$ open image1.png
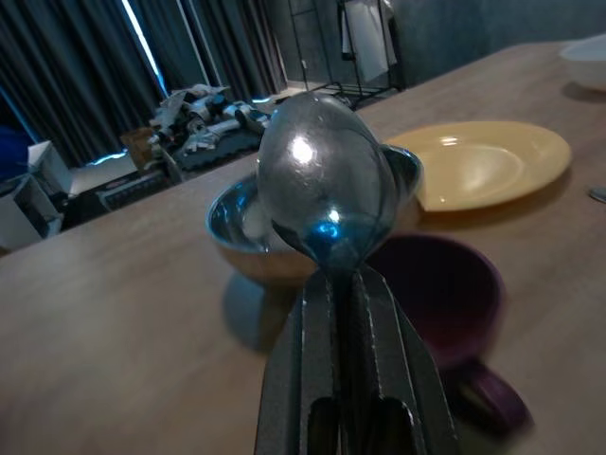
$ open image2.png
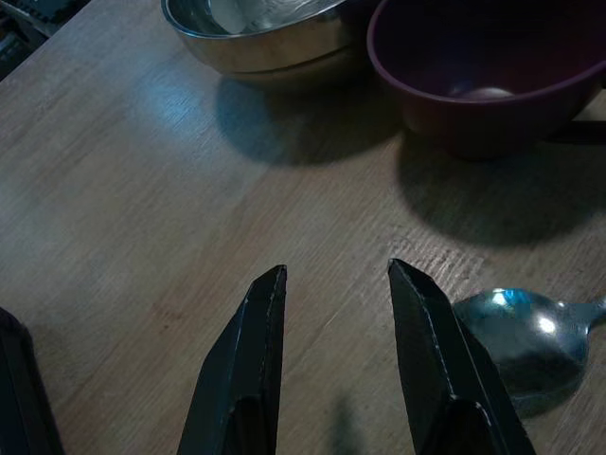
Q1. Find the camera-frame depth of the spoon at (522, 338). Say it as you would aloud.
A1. thirteen centimetres

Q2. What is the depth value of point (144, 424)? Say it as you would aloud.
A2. eighteen centimetres

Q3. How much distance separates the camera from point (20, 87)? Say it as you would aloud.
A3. forty-two centimetres

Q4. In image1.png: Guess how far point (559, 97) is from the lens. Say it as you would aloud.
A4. fifty-two centimetres

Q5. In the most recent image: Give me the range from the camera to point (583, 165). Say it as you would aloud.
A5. seventeen centimetres

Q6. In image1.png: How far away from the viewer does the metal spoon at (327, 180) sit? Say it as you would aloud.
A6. eleven centimetres

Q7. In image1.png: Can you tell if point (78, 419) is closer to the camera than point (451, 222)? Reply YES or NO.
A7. YES

